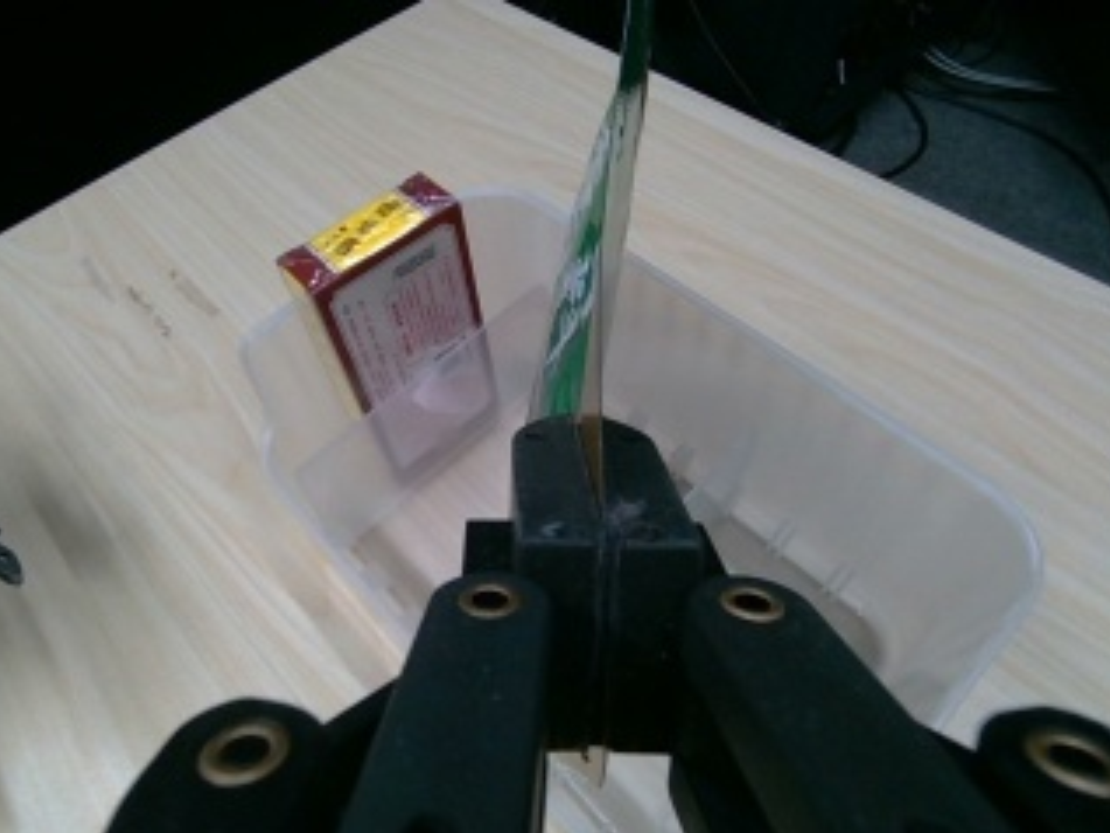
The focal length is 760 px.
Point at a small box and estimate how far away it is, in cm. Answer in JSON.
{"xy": [379, 274], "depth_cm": 24.4}
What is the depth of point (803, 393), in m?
0.24
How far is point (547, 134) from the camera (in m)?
0.47
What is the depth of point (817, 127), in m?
1.38
